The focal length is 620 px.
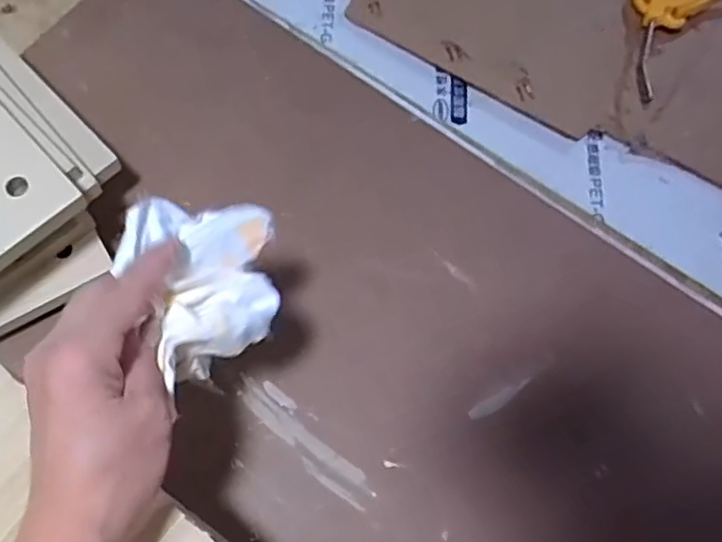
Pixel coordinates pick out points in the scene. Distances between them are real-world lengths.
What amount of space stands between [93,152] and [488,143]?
13.74 inches

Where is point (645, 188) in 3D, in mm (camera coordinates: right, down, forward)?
(243, -66, 607)

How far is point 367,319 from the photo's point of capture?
1.639 ft

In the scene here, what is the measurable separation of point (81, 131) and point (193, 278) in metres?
0.21

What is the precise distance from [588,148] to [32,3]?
53.7 cm

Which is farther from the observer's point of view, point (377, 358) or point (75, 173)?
point (377, 358)

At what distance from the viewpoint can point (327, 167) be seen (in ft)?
1.75

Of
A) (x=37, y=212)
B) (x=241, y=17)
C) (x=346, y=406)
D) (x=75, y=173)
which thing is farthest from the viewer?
(x=241, y=17)

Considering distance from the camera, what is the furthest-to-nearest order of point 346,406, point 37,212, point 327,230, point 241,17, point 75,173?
point 241,17
point 327,230
point 346,406
point 75,173
point 37,212

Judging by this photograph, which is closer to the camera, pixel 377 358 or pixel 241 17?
pixel 377 358

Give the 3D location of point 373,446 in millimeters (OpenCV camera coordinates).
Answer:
(7, 133, 459)

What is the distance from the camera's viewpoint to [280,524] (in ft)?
1.40

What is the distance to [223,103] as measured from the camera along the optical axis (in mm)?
545

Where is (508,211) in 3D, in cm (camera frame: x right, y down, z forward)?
(11.6, -4.5, 54.8)

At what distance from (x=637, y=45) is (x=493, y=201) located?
0.24m

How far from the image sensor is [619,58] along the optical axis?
0.65 metres

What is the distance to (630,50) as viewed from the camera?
0.67m

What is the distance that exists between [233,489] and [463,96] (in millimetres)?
417

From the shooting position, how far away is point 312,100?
55.5 cm

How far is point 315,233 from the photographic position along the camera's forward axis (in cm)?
51.5

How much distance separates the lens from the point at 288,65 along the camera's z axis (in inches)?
22.55

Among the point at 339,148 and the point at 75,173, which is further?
the point at 339,148
